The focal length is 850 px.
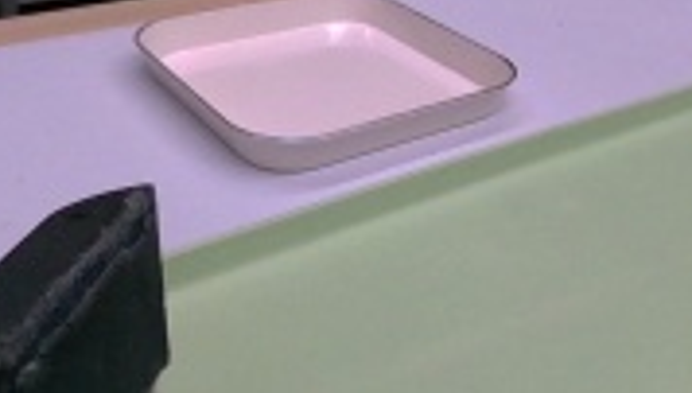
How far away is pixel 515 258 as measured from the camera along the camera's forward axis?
30.2 cm

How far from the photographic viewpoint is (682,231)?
12.61 inches

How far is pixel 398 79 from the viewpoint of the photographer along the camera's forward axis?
43.7 centimetres

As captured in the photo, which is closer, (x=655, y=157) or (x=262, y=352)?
(x=262, y=352)

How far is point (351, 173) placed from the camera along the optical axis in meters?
0.36

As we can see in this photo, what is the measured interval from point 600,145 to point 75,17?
35.4 centimetres

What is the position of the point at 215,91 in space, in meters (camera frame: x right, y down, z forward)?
(-0.063, -0.052, 0.419)

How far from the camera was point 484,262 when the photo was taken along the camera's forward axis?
11.81 inches

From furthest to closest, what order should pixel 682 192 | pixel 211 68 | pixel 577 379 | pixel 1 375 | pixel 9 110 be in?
pixel 211 68 → pixel 9 110 → pixel 682 192 → pixel 577 379 → pixel 1 375

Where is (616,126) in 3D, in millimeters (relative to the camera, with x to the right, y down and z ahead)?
(125, -32, 380)

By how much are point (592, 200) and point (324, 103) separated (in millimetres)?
142

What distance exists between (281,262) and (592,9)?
0.34 m

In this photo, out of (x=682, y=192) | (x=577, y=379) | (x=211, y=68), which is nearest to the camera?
(x=577, y=379)

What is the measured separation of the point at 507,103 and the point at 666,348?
0.18 metres

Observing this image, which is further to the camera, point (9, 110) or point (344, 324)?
point (9, 110)

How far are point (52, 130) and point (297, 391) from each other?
19.8cm

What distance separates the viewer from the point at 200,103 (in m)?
0.37

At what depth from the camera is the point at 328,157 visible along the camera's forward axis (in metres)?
0.36

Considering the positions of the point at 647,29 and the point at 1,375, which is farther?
the point at 647,29

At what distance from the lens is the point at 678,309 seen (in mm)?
281

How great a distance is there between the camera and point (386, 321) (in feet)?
0.89

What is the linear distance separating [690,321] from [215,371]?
15.6 centimetres

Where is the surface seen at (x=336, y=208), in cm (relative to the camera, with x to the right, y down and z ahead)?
(-0.3, 0.4, 30.8)
